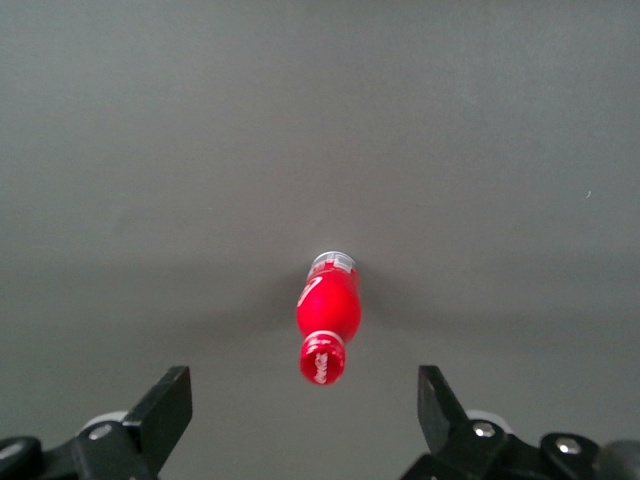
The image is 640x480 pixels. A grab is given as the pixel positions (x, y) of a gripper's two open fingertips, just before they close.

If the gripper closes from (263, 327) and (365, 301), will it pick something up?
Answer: No

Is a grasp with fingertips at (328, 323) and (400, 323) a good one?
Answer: No

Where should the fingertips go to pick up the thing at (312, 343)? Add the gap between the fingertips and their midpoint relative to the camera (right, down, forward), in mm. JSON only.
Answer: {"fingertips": [[289, 328], [360, 332]], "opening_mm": 50, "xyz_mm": [0, 64, 273]}

